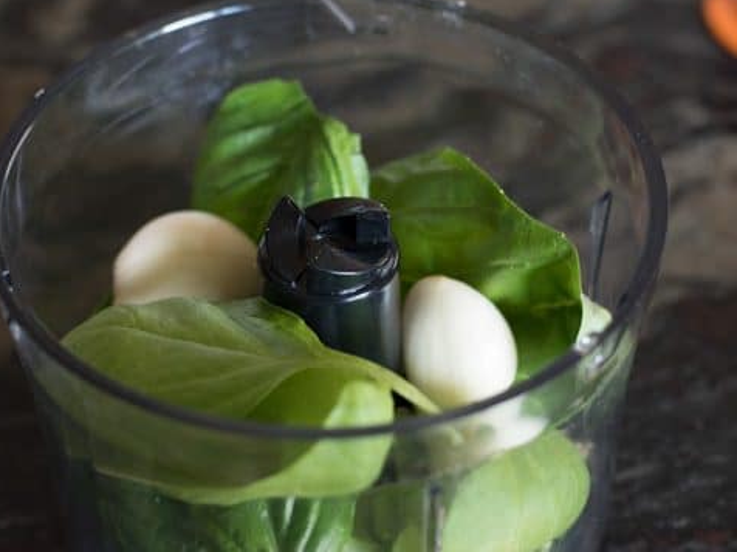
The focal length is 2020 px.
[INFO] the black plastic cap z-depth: 33.1 cm
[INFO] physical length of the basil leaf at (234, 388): 6.0 cm
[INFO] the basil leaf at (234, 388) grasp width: 3.2 cm
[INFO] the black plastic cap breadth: 2.2 cm
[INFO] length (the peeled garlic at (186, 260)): 2.6 cm
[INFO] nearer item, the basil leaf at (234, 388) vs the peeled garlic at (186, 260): the basil leaf
